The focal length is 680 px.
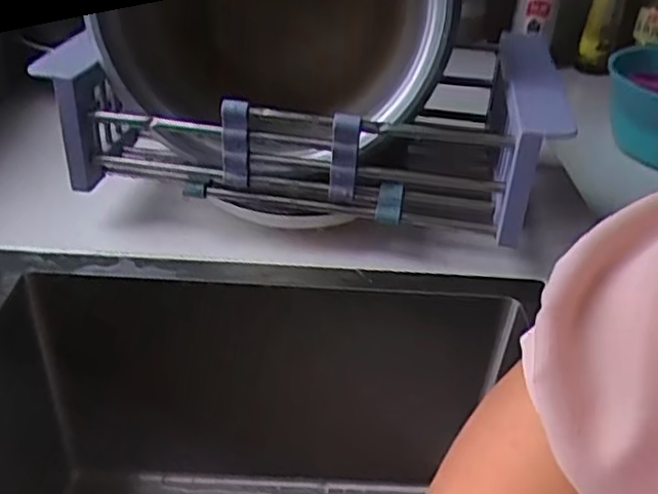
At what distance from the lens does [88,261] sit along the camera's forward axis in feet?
1.56

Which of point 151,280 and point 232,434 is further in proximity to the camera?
point 232,434

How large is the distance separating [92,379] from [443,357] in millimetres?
266

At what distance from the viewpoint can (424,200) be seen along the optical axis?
494 mm

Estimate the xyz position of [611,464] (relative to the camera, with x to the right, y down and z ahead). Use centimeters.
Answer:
(9.9, 7.7, 23.8)

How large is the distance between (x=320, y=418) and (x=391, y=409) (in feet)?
0.19

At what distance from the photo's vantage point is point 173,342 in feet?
1.66

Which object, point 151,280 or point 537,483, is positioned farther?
point 151,280

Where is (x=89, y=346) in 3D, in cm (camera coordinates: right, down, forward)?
(-17.7, 7.4, 50.1)

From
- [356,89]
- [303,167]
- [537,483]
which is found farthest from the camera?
[356,89]

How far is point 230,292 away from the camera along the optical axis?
47.5cm

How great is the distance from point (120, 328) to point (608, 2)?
0.56m

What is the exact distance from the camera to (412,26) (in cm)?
55.4

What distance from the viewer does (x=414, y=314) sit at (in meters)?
0.48

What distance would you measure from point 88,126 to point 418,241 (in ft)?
0.83

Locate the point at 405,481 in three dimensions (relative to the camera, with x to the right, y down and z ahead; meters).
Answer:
(0.064, 0.196, 0.568)

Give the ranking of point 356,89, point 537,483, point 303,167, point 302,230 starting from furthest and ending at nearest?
1. point 356,89
2. point 302,230
3. point 303,167
4. point 537,483

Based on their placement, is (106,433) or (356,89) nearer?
(106,433)

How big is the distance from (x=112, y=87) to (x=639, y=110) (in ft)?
1.44

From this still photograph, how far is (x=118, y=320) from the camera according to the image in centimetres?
48.9

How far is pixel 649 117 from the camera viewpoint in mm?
597

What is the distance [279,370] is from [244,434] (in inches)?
2.80

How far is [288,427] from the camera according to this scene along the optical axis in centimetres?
54.9
